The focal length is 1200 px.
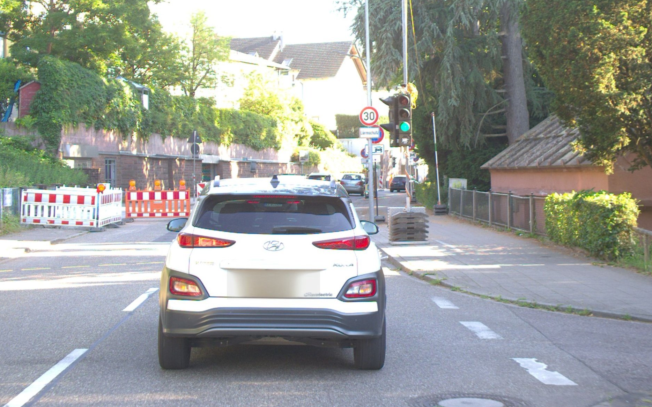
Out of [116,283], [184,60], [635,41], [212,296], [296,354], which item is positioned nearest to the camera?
[212,296]

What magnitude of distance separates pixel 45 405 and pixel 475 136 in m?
31.7

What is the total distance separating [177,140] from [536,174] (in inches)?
1513

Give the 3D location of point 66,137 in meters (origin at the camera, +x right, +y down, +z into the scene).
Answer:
(-10.91, -2.74, 50.35)

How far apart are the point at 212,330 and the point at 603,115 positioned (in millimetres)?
14437

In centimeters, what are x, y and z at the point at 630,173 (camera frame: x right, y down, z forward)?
(644, -63, 2526)

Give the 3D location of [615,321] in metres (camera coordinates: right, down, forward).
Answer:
(3.42, 1.38, 14.16)

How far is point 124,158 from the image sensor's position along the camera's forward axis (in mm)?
57342

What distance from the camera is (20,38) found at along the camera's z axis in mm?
67384

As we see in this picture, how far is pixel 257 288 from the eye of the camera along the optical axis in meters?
8.73

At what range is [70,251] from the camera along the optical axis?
2479 centimetres

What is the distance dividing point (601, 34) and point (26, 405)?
1379 centimetres

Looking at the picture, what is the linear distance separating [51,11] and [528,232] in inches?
1403

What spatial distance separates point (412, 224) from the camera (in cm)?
2560

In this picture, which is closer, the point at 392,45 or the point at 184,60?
the point at 392,45

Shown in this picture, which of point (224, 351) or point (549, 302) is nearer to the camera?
point (224, 351)

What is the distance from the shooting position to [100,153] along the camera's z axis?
5343cm

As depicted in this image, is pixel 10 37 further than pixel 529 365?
Yes

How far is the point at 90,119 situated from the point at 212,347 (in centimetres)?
4521

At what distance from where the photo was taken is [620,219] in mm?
20214

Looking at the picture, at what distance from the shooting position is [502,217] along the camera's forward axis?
105ft

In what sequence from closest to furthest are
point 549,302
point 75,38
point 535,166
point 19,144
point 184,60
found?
point 549,302
point 535,166
point 19,144
point 75,38
point 184,60

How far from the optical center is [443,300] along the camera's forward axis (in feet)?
51.9
